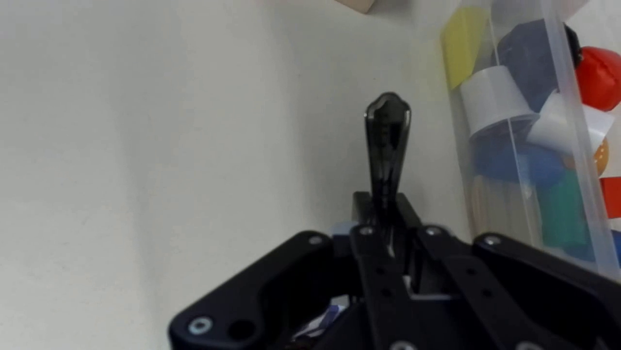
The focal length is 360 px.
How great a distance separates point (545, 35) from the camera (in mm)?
197

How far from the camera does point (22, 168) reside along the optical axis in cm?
20.1

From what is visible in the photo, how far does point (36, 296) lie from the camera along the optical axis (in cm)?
19.0

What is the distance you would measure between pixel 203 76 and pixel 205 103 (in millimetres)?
20

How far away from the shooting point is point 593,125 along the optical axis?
0.26 meters

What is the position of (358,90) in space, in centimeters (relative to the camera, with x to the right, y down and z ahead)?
(3.6, -6.7, 27.8)

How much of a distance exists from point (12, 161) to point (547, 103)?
344mm

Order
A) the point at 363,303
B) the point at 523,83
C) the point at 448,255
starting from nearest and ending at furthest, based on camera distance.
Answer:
the point at 363,303 < the point at 448,255 < the point at 523,83

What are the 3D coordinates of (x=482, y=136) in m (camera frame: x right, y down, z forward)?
(0.127, -0.030, 0.268)

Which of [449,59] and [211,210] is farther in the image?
[449,59]

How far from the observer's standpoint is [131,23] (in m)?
0.24

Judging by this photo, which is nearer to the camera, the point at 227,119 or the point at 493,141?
the point at 227,119

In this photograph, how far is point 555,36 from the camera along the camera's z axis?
0.19 m

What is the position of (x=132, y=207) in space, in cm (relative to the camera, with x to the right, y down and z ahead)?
(-10.8, 1.8, 21.3)

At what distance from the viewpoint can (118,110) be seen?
223 millimetres

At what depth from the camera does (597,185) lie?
0.17 metres

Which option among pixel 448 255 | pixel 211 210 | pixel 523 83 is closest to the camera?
pixel 448 255

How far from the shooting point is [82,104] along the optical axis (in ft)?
0.71

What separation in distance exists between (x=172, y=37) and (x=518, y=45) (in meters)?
0.25

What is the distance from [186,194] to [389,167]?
13.3 centimetres

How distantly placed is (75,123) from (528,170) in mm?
308

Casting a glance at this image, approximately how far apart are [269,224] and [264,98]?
0.09m

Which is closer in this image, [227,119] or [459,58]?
[227,119]
